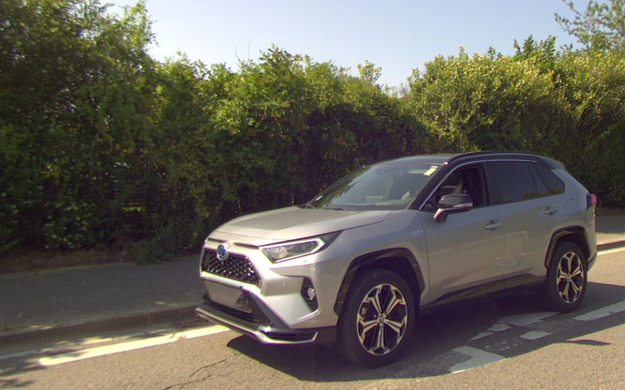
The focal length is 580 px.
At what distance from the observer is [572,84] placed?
16125 mm

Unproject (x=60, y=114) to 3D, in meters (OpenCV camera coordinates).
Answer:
(-3.37, -1.05, 7.96)

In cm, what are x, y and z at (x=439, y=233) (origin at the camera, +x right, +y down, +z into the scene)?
(107, 31, 479)

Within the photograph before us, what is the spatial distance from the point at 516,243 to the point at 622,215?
12682 millimetres

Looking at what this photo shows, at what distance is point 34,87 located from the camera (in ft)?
25.6

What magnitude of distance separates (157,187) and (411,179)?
4115mm

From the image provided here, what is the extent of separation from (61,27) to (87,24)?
0.33 metres

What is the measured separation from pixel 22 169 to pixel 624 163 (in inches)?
616

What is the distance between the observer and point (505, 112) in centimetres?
1312

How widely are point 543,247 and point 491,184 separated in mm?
792

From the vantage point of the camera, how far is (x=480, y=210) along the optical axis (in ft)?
16.2

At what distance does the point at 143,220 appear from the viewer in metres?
9.06

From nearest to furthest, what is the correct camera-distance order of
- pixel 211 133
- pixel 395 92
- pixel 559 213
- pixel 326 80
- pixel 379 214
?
pixel 379 214 < pixel 559 213 < pixel 211 133 < pixel 326 80 < pixel 395 92

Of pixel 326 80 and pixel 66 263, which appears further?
pixel 326 80

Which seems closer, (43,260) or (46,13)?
(46,13)

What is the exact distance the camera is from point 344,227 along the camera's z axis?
15.2ft

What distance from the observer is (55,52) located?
7654 mm

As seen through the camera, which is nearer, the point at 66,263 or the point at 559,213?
the point at 559,213

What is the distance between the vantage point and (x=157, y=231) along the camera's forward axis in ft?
28.1

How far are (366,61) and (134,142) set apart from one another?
6.83 meters

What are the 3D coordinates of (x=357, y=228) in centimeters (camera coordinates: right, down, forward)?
(35, 25, 451)

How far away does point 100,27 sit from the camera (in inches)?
326

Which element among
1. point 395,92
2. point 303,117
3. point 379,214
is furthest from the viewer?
point 395,92
